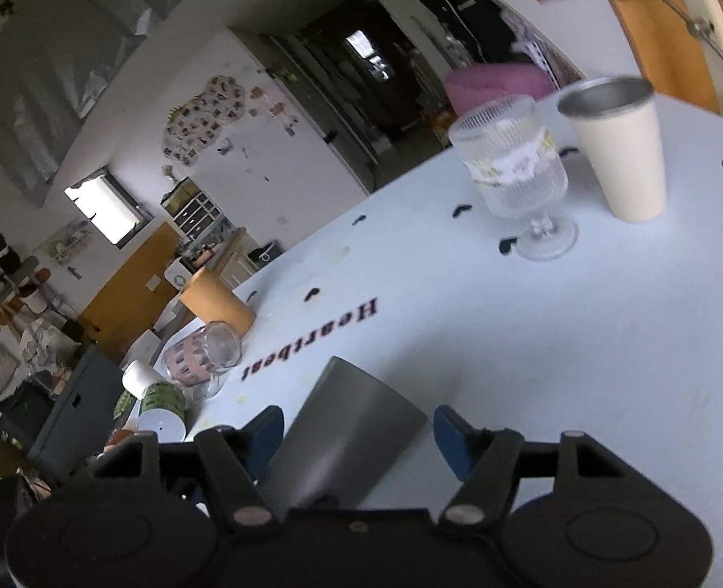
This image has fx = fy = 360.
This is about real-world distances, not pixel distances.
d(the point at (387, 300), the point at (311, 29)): 4.52 m.
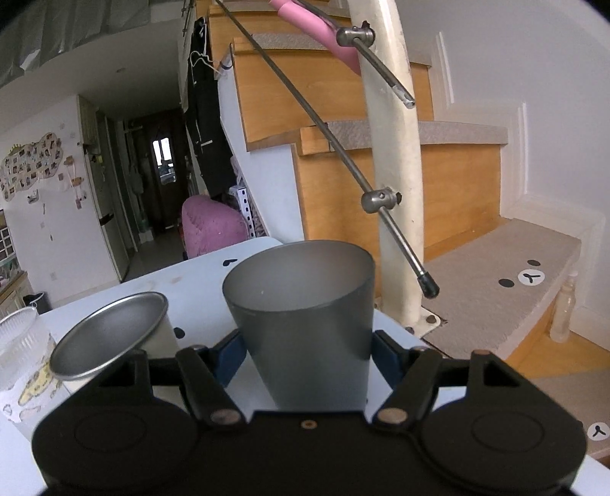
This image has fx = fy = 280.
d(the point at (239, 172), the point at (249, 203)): 0.09 m.
